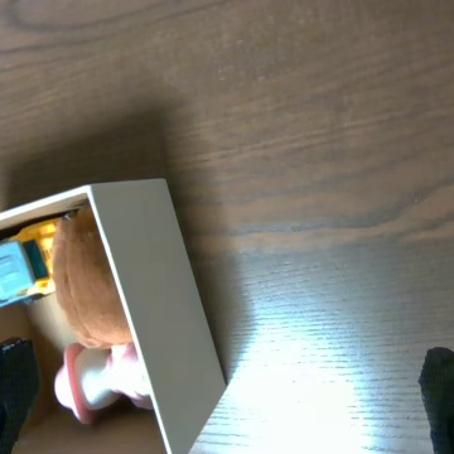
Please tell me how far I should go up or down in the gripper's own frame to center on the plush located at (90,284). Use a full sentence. The TCP, moving up or down in the gripper's own frame to center on the plush located at (90,284), needs to go 7.9cm down.
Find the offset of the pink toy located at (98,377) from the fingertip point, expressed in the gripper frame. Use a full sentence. To bring the fingertips to the pink toy located at (98,377), the gripper must move 10.3cm left, 17.7cm down and 17.6cm forward.
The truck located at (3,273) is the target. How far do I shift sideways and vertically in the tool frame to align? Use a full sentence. Aligning the claw with the truck located at (3,273) in gripper coordinates takes 17.3cm left and 9.3cm down.
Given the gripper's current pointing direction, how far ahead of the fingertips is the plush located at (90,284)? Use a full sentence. Along the gripper's pointing direction, the plush located at (90,284) lies ahead of the fingertips by 16.1cm.
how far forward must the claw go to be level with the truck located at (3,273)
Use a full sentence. The forward distance from the fingertips along the tool axis to the truck located at (3,273) is 19.8cm.
